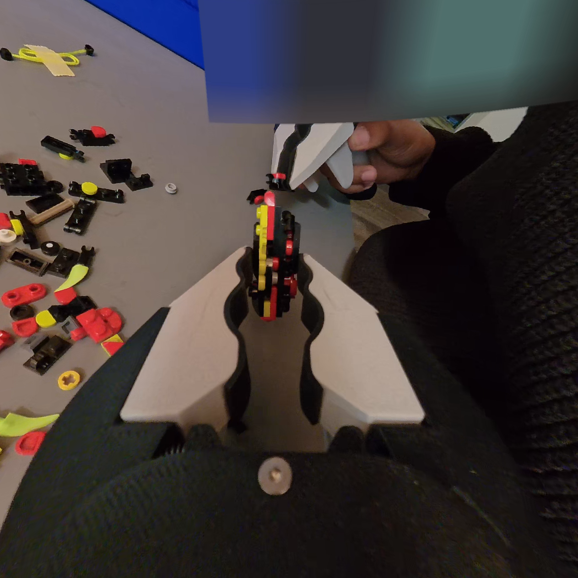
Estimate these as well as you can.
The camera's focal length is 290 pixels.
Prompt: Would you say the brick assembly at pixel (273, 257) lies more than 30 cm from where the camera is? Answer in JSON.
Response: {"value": false}

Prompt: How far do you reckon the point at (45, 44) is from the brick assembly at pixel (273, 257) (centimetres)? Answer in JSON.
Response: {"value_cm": 27.6}

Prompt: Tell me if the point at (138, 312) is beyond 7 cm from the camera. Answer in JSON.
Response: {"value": true}

